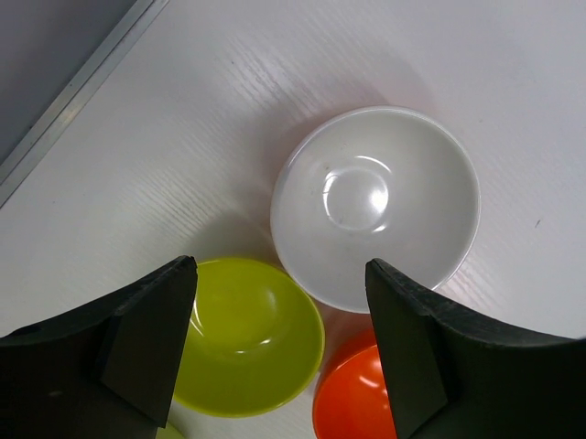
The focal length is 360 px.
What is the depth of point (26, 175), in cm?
23.3
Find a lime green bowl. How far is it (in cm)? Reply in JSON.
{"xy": [253, 351], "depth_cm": 26.6}
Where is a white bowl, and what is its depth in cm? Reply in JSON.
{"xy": [379, 183], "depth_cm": 23.7}
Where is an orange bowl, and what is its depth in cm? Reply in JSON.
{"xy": [351, 401], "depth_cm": 27.1}
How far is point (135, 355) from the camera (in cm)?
9.3
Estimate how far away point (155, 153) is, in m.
0.232
